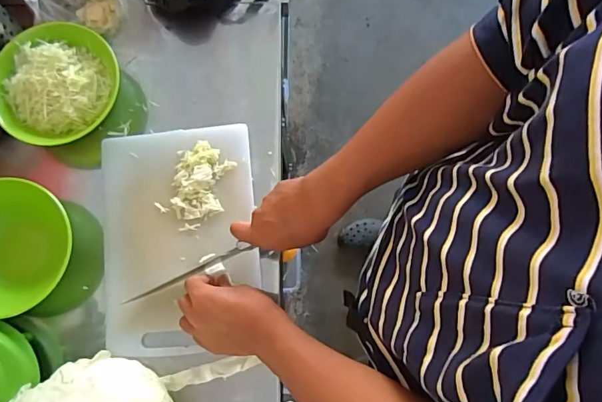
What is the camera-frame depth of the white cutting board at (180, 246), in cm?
62.0
